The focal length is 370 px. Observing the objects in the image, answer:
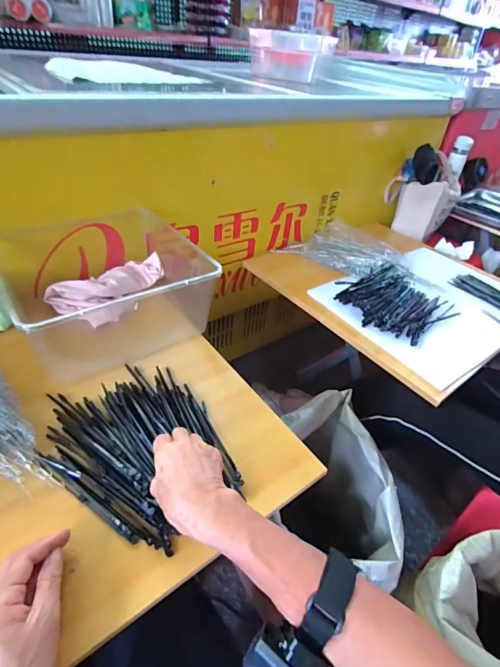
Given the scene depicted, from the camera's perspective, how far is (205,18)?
74.82 inches

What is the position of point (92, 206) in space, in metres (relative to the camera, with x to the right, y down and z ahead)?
(-0.424, -0.342, 0.997)

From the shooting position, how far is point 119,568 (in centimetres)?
39.3

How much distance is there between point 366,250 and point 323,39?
3.222 feet

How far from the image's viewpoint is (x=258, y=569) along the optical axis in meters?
0.305

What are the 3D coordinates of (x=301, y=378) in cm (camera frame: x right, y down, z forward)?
(16.8, 14.6, 121.2)

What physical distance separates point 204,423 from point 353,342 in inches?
16.12

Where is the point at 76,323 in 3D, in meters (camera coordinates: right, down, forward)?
(-0.311, -0.019, 0.670)

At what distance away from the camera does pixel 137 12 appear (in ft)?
5.412

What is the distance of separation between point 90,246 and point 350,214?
2.837 ft

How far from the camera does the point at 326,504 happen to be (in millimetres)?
842

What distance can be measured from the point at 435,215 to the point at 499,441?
2.549ft

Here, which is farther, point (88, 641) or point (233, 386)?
point (233, 386)

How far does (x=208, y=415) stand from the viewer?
1.819 feet

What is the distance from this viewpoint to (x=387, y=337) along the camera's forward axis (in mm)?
784

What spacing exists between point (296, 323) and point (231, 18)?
181.0 cm

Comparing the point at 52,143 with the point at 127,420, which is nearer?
the point at 127,420

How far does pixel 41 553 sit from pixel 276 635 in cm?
23.2

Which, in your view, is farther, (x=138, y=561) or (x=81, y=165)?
(x=81, y=165)

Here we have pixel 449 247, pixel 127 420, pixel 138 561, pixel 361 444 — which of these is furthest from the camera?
pixel 449 247

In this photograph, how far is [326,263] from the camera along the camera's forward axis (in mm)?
993

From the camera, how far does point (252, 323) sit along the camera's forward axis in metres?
1.321

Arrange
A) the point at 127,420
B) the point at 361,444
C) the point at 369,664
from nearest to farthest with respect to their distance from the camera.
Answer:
the point at 369,664
the point at 127,420
the point at 361,444
